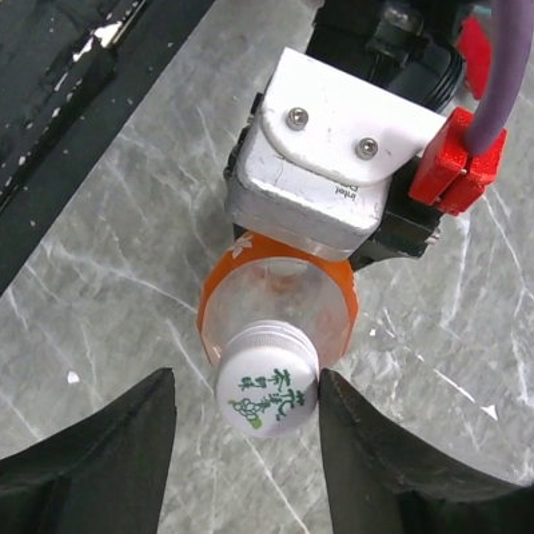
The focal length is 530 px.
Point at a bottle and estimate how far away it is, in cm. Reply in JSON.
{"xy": [278, 306], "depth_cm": 17.1}
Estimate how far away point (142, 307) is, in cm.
38.9
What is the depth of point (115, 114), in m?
0.357
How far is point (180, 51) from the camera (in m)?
0.353
